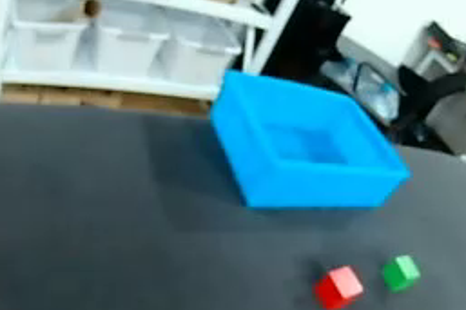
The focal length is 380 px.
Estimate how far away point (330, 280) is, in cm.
35.4
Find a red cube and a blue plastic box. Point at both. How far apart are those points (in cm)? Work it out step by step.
Red cube: pixel (338, 287), depth ≈ 34.7 cm
Blue plastic box: pixel (307, 184), depth ≈ 41.4 cm
Difference across the image ≈ 10.2 cm
Depth difference = 41.4 - 34.7 = 6.7 cm
Distance = √(difference across the image² + depth difference²) = √(10.2² + 6.7²) = 12.2 cm
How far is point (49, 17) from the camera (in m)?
1.222
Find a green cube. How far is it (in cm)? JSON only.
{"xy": [401, 274], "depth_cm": 40.7}
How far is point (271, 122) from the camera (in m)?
0.542
